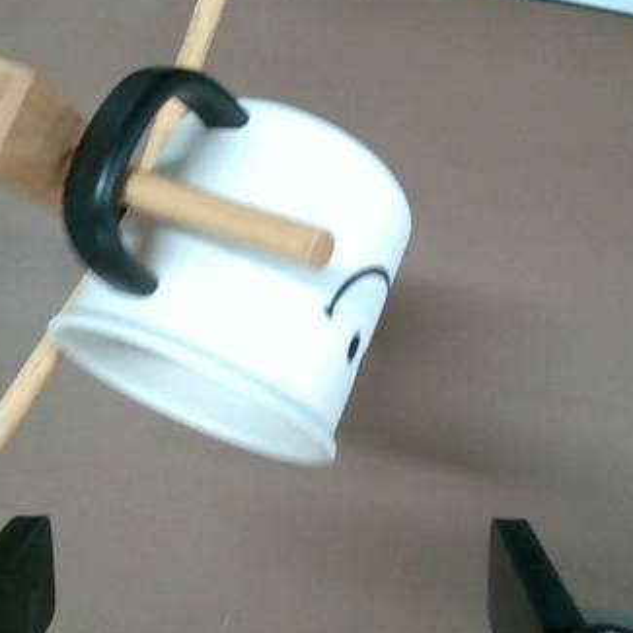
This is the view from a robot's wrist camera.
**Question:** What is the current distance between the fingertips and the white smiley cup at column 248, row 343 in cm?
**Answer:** 5.6 centimeters

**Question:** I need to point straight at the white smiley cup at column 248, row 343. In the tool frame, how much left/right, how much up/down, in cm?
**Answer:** left by 0.8 centimeters and up by 4.1 centimeters

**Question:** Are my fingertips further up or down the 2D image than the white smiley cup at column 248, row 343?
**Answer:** down

